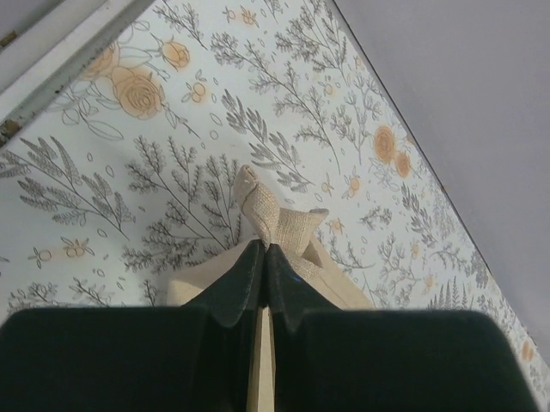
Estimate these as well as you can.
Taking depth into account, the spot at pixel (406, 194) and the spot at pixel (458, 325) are 38.3 centimetres apart.
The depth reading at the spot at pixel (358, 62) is 32.9 centimetres.
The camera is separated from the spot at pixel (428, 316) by 3.3 centimetres.
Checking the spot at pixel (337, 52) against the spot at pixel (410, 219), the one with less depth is the spot at pixel (337, 52).
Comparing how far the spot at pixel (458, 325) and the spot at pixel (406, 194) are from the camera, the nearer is the spot at pixel (458, 325).
